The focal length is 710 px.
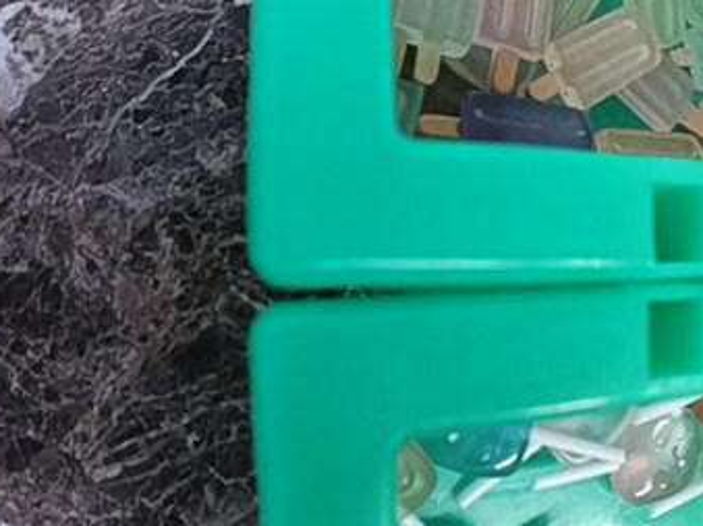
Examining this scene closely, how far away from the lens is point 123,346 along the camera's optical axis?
153mm

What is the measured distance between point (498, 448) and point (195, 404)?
0.229 feet

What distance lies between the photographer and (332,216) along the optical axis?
0.164 ft

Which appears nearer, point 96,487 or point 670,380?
point 670,380

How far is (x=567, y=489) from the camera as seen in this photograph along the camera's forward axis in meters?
0.133

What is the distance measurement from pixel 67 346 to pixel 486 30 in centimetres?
11.1

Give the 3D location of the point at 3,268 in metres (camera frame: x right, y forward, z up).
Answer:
(-0.078, 0.146, -0.001)

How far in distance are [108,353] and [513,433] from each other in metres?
0.088

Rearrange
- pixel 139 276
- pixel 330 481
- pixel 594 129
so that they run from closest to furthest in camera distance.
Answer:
pixel 330 481, pixel 594 129, pixel 139 276

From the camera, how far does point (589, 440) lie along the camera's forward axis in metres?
0.130

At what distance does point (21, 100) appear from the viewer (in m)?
0.150

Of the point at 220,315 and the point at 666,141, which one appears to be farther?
the point at 220,315

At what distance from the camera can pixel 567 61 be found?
13.2cm

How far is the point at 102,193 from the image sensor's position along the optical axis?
6.07 inches

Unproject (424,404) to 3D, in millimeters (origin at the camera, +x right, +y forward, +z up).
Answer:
(5, 52, -11)

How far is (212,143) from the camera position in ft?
0.534

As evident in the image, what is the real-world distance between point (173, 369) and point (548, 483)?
8.5cm

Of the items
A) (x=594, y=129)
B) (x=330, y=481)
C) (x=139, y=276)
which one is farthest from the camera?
(x=139, y=276)

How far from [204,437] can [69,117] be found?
0.080m

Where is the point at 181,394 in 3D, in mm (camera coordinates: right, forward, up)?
(-38, 156, -30)

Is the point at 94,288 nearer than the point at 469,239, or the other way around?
the point at 469,239

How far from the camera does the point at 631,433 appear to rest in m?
0.133

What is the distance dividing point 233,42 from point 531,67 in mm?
74
